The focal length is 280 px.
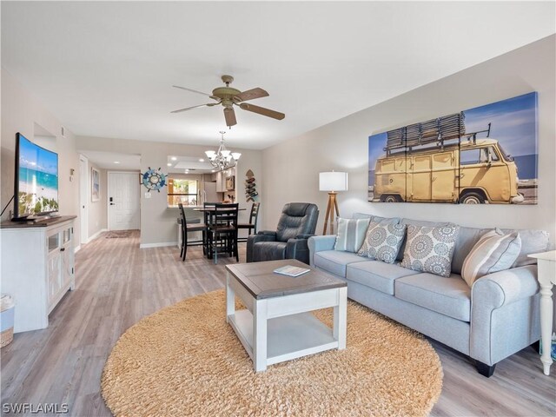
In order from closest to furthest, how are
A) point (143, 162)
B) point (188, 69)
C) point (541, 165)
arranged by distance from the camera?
point (541, 165) → point (188, 69) → point (143, 162)

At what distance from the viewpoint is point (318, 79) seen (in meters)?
2.98

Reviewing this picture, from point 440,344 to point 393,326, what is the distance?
36 centimetres

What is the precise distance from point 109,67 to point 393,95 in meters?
3.05

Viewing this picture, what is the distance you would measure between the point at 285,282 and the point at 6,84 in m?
3.31

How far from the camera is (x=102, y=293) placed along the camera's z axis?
330 centimetres

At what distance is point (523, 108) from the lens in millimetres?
2301

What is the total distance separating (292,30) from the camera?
6.91ft

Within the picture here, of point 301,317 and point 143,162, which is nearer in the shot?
point 301,317

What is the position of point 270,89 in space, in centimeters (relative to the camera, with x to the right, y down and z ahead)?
(-8, -135, 323)

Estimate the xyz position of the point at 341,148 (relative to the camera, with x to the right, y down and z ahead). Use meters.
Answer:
(0.99, -0.92, 4.42)

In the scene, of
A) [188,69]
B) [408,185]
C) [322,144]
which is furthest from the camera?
[322,144]

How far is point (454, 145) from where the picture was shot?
9.14ft

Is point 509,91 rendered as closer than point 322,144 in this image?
Yes

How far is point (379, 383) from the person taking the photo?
170 cm

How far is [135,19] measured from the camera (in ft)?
6.49

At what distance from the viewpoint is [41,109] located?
3.76 meters

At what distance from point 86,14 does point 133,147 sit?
4.61 meters

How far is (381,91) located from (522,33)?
133 centimetres

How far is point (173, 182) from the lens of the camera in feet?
35.9

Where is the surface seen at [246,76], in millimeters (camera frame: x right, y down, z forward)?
(-321, -1334, 2889)

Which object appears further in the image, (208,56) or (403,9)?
(208,56)

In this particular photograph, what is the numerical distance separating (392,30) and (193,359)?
108 inches
